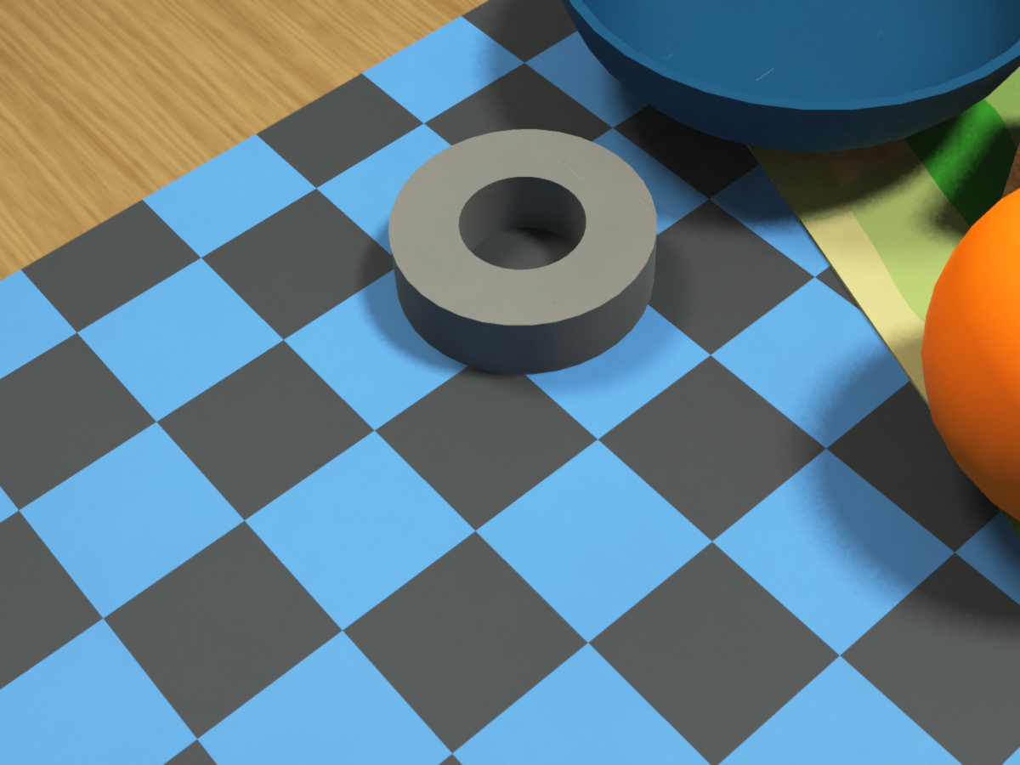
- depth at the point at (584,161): 14.9 inches
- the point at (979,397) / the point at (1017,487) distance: 0.8 inches
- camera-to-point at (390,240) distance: 14.4 inches
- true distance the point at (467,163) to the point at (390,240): 1.3 inches
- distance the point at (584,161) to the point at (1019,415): 5.5 inches
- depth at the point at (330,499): 13.5 inches
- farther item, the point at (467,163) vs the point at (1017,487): The point at (467,163)
